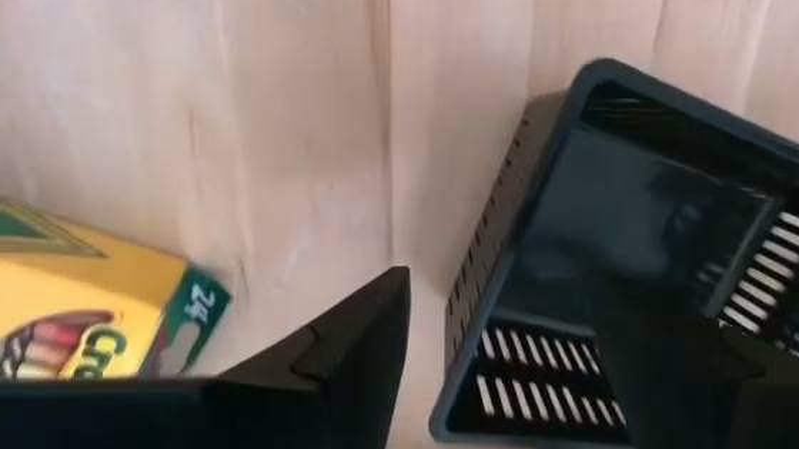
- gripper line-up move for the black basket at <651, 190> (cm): right by 6.3, up by 0.2
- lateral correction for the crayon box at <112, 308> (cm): left by 10.3
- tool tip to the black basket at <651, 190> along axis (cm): 7.3
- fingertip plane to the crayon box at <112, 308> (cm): 0.9
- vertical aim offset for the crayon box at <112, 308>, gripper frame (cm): down by 1.1
